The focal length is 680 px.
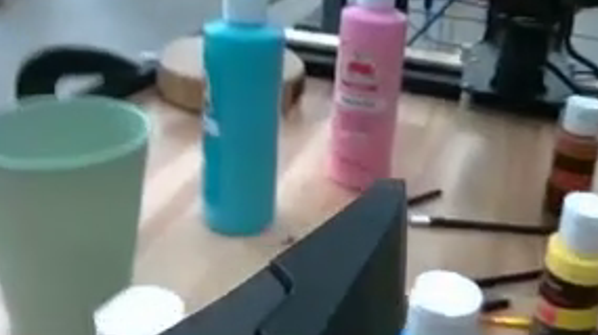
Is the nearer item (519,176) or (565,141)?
(565,141)

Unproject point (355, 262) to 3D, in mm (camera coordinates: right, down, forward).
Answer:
(7, 11, 79)

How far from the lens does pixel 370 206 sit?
0.315 ft

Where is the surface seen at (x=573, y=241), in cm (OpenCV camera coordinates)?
(13.6, 3.8, 32.4)

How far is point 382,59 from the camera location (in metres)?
0.497

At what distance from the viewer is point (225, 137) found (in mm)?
449

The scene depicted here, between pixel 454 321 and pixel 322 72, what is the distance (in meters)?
0.555

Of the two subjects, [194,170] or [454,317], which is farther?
[194,170]

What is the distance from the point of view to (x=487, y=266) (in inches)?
17.41

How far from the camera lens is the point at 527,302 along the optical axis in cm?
41.0

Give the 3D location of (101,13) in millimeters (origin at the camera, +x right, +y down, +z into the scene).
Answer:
(-1022, -827, 3855)

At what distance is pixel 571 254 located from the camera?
0.327m

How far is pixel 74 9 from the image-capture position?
390.3cm

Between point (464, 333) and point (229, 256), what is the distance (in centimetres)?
21.7

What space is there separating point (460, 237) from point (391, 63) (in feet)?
0.452

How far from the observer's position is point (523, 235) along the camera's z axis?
484 millimetres

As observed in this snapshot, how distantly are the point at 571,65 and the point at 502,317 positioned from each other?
43.5 centimetres

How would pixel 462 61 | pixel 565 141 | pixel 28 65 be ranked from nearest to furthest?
pixel 565 141, pixel 28 65, pixel 462 61

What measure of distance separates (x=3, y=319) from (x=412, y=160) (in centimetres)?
33.0

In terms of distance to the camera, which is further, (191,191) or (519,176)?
(519,176)

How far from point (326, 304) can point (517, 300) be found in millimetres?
371

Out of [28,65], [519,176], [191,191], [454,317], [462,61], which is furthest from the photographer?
[462,61]

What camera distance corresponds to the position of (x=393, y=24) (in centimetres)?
48.9
